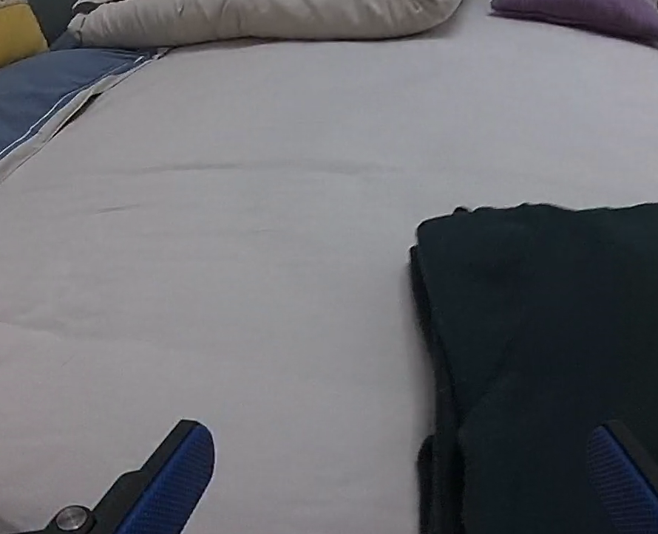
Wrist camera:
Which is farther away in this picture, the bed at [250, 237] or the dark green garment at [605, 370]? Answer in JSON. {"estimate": "bed"}
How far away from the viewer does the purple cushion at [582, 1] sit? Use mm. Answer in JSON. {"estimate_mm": 780}
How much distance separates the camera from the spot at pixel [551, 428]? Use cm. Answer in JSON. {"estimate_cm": 18.7}
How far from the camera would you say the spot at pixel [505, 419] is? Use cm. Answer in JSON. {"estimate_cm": 19.6}
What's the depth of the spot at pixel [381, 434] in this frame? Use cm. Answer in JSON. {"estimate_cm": 22.4}
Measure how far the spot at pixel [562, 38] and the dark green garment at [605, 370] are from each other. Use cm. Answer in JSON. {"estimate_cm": 83.0}
